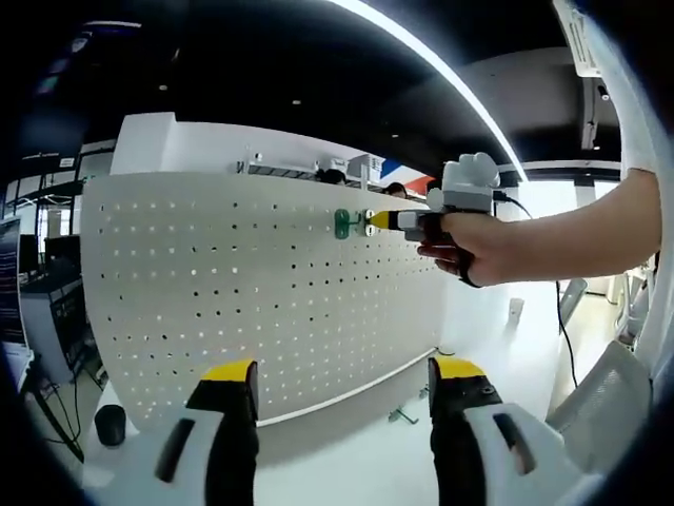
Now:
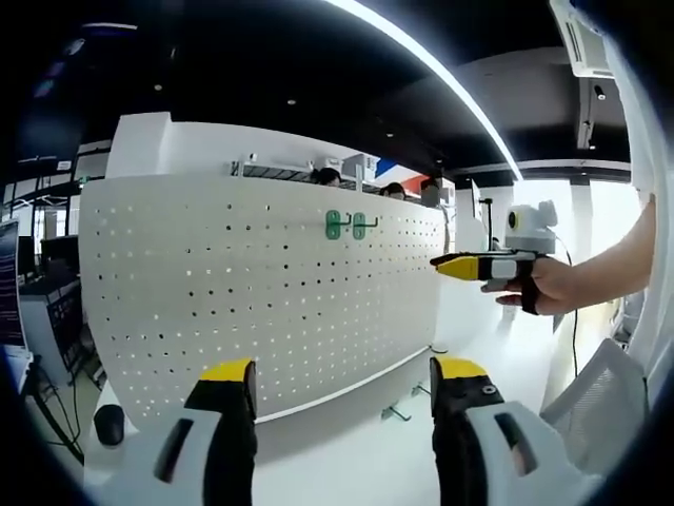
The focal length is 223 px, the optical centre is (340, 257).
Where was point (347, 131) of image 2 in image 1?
[352, 132]
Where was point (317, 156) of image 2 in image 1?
[322, 157]
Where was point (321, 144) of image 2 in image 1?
[326, 145]
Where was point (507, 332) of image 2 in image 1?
[512, 335]
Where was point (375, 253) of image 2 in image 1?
[383, 253]
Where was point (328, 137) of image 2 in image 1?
[333, 138]
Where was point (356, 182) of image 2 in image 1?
[361, 183]
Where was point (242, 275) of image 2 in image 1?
[249, 275]
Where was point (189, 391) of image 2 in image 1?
[190, 392]
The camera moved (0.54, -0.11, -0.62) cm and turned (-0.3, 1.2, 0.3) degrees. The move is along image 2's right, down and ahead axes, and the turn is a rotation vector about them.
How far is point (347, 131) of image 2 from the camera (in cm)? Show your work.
Match in image 1: (352, 132)
Lens distortion: too large to triangulate
Estimated depth ≈ 294.9 cm
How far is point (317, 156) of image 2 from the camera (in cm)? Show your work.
Match in image 1: (322, 157)
Lens distortion: too large to triangulate
Estimated depth ≈ 301.2 cm
